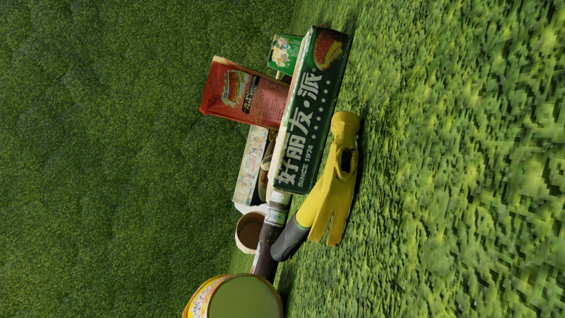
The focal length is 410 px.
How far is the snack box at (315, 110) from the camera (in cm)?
62.3
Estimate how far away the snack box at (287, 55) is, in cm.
100.4
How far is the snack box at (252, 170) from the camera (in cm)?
90.0
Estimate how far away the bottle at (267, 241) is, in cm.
76.3
